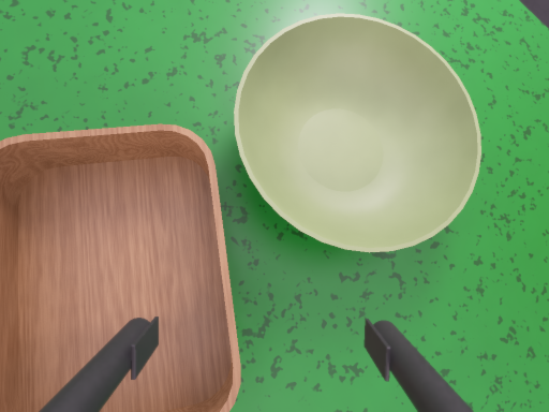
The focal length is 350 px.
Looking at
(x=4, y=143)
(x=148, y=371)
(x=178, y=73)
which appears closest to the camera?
(x=4, y=143)

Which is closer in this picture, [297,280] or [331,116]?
[297,280]

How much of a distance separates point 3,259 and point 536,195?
431 mm

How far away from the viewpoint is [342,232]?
0.26 metres

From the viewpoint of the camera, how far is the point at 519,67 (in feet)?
1.15

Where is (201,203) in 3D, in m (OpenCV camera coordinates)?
(-0.057, -0.002, 0.270)

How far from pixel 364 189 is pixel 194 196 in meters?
0.14

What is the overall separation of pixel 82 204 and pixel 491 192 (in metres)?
0.34

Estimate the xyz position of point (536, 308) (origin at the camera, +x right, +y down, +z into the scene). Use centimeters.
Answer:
(22.2, 8.7, 29.3)

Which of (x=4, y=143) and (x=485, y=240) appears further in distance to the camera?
(x=485, y=240)

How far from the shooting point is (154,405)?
0.767 feet

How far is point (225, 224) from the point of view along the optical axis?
10.69 inches

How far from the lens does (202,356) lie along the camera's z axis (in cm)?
24.5

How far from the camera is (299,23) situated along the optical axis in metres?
0.26

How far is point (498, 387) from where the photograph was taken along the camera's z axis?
27.3cm

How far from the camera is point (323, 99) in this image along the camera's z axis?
30.4 centimetres

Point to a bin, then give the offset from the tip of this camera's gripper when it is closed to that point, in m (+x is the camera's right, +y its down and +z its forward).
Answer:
[115,264], offset (-0.112, 0.003, 0.141)

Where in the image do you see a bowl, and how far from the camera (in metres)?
(357, 132), 0.302 metres

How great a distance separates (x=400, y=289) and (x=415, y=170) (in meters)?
0.10
